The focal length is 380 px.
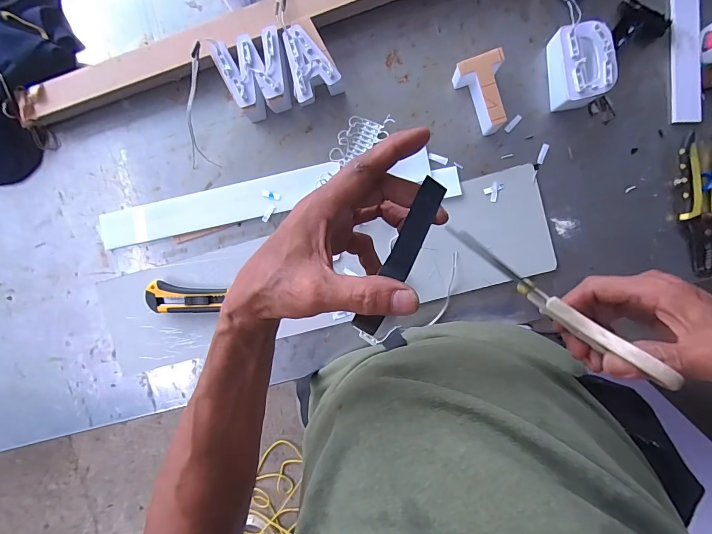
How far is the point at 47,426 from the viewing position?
0.562 m

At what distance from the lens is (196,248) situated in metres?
0.520

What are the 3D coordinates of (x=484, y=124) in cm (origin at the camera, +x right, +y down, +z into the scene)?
(16.3, -18.1, 47.7)

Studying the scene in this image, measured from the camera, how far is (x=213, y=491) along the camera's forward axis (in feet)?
0.923

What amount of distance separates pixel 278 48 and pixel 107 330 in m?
0.445

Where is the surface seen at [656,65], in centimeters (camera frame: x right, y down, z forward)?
(36.6, -24.7, 45.9)

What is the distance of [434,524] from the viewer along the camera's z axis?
0.751 ft

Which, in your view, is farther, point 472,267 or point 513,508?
point 472,267

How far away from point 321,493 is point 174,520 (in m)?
0.107

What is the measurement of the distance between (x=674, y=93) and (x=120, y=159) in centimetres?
72.1

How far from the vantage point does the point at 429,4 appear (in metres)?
0.476

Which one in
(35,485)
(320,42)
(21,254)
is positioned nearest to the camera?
(320,42)

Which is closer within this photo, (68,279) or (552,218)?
(552,218)

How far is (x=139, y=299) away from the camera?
0.510m

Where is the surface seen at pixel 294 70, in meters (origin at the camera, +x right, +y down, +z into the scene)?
(-0.073, -0.234, 0.448)

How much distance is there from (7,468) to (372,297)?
1.782 metres

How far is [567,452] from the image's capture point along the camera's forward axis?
23.8 centimetres

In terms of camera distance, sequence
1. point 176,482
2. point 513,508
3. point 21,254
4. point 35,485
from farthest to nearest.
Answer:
point 35,485, point 21,254, point 176,482, point 513,508

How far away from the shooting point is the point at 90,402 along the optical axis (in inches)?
21.30

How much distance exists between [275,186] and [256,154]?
0.054 m

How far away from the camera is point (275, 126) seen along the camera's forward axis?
50.3cm

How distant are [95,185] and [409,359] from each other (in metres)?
0.489

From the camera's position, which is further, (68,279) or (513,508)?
(68,279)
